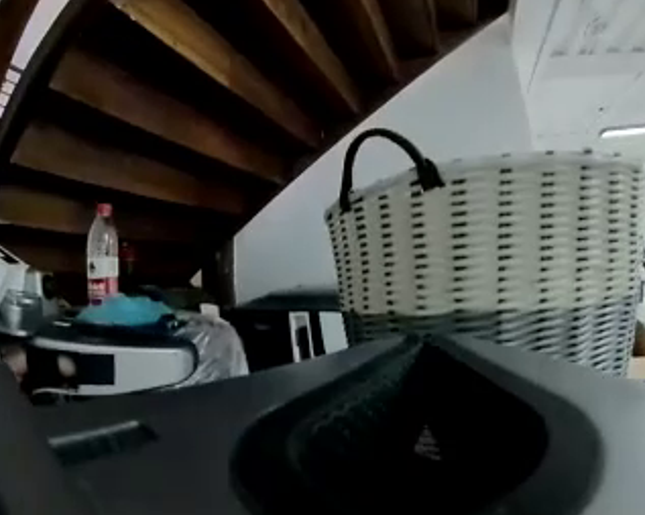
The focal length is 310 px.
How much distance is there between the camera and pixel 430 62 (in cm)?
137.2

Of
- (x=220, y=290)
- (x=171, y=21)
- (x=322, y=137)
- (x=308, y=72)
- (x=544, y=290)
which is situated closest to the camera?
(x=544, y=290)

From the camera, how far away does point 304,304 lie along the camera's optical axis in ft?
3.82

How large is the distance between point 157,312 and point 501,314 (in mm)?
633

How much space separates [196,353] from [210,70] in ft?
3.31

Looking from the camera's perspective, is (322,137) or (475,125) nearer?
(475,125)

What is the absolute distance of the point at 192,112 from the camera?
45.51 inches

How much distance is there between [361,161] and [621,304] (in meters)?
1.47

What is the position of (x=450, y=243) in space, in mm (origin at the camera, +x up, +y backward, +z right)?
(10, -249, 107)

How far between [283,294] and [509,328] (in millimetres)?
1082

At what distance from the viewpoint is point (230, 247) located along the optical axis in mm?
1991

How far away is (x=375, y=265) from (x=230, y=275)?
1795 mm

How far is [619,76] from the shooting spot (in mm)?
1412

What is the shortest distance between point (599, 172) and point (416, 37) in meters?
1.49

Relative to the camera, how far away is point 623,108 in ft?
6.03

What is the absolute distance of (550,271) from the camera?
0.708 ft

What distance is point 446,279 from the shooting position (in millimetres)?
258

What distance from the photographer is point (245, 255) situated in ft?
6.33

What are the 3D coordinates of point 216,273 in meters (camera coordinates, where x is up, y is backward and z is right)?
(-0.111, -2.051, -0.665)

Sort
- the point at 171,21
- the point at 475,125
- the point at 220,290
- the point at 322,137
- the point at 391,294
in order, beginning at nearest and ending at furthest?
the point at 391,294, the point at 171,21, the point at 475,125, the point at 322,137, the point at 220,290

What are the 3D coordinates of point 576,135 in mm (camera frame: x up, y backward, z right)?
(1307, -2485, 2796)

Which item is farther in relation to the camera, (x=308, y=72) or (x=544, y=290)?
(x=308, y=72)
